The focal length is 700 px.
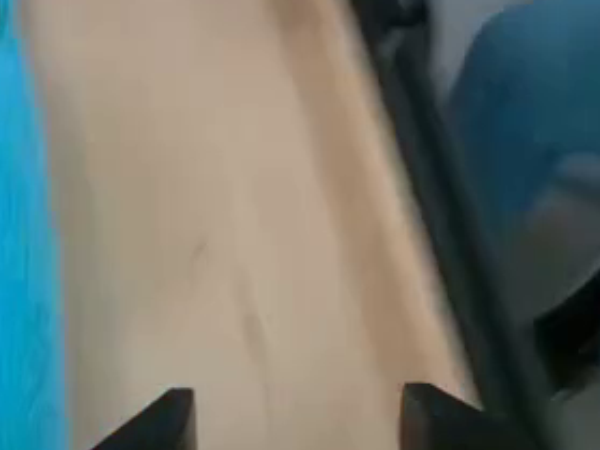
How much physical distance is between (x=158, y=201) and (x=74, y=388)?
5.8cm

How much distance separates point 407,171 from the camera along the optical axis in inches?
8.52

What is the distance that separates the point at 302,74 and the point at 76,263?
91 millimetres

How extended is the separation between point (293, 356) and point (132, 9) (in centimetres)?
11.8

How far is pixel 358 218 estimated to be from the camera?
0.684 ft

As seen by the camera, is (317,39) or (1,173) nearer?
(1,173)

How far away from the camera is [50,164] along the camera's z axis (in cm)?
19.8

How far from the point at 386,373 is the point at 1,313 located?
0.342 ft

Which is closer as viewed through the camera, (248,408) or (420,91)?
(248,408)

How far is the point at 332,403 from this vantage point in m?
0.188

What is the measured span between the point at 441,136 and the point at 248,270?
0.075 meters

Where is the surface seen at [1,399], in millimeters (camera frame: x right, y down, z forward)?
(-74, 43, 162)

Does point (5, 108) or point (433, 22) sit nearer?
point (5, 108)

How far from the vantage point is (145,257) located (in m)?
0.193

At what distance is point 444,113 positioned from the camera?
0.745 ft

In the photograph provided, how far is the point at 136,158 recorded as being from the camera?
0.665ft

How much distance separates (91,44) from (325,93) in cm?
7.3

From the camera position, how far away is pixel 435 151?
22.0 centimetres

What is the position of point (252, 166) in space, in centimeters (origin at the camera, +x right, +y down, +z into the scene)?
(-1.5, -1.7, 20.8)

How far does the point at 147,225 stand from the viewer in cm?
19.7

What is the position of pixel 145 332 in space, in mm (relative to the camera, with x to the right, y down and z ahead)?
(-43, 29, 186)
